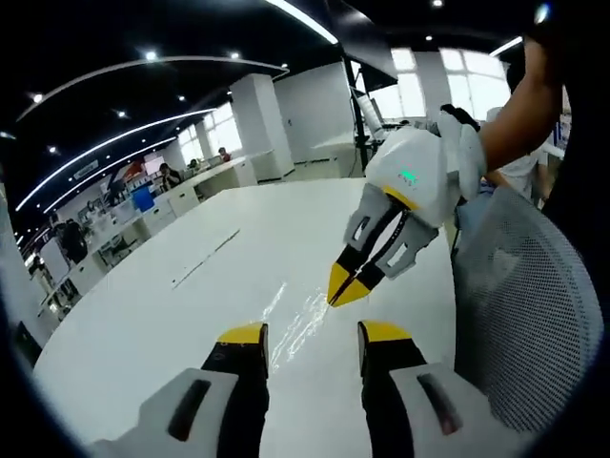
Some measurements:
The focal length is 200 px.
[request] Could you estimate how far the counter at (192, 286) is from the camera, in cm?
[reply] 41.8 cm
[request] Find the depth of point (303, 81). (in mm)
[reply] 3916 mm
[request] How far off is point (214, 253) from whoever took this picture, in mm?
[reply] 540 mm
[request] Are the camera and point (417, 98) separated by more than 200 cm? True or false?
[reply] True
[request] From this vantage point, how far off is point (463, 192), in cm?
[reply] 10.2 cm
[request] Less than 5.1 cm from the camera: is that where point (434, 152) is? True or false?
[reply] False
